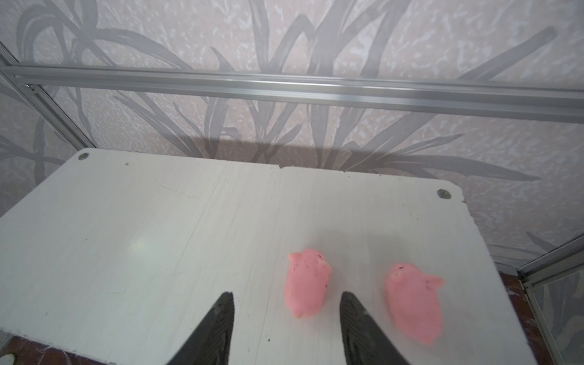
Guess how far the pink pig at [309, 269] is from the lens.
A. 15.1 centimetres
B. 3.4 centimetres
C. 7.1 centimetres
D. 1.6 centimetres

A. 15.1 centimetres

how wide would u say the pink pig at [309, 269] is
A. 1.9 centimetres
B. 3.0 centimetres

B. 3.0 centimetres

